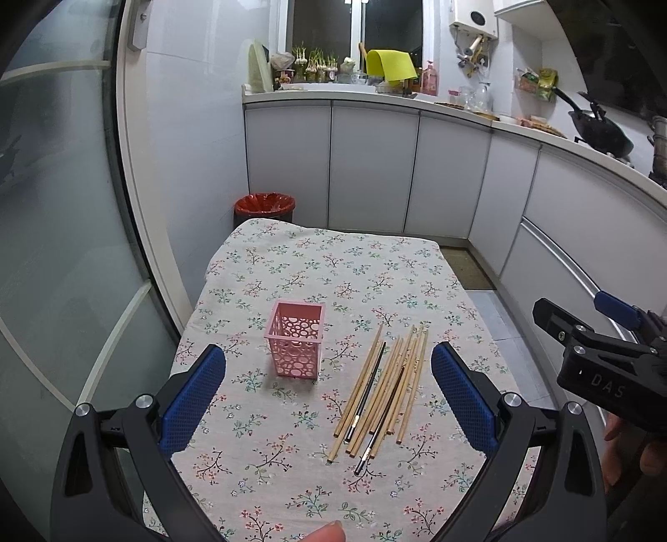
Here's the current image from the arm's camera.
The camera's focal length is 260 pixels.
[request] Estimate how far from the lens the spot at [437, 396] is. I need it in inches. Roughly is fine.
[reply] 14 in
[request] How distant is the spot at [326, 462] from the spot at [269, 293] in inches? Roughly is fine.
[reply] 14 in
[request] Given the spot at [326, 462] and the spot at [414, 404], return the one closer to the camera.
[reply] the spot at [326, 462]
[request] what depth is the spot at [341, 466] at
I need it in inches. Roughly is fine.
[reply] 11 in
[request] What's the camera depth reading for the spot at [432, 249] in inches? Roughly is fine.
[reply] 29 in
